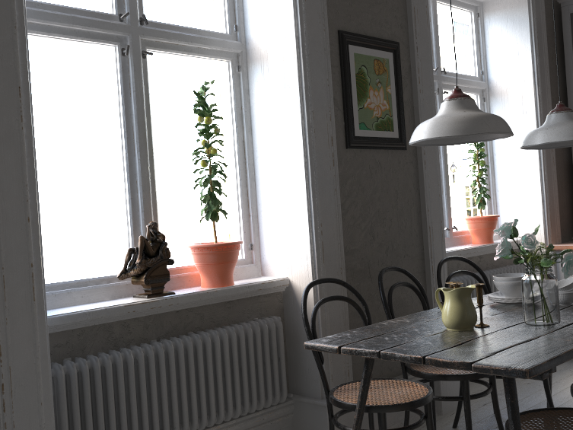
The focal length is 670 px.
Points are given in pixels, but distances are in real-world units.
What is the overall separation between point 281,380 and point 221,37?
5.76 ft

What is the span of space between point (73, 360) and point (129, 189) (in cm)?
81

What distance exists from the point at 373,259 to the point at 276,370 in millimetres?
813

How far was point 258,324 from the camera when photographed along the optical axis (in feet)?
10.4

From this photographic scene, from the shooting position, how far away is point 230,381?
120 inches

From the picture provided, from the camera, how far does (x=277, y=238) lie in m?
3.44

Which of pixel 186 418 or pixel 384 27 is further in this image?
pixel 384 27

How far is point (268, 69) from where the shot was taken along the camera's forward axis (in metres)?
3.42

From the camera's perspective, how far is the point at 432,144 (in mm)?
2703

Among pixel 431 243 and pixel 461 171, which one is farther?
pixel 461 171

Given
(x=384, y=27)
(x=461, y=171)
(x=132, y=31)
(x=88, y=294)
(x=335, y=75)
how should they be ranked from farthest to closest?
(x=461, y=171)
(x=384, y=27)
(x=335, y=75)
(x=132, y=31)
(x=88, y=294)

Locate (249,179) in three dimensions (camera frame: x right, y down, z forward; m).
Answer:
(-0.20, -0.19, 3.53)

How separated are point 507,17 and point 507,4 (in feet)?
0.32

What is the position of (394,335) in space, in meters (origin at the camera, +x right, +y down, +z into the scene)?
(0.42, 0.46, 2.61)

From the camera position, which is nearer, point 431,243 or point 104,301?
point 104,301

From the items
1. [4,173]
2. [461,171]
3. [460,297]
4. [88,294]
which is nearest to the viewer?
[4,173]

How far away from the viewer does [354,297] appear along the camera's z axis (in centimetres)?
350

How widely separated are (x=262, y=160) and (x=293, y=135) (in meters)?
0.25

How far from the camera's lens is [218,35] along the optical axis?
3.45 m

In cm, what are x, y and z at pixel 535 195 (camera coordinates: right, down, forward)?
(186, -15, 507)

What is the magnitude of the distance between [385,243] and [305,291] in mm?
850

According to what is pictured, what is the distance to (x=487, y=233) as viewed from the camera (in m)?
4.87

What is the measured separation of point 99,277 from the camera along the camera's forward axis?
2927mm
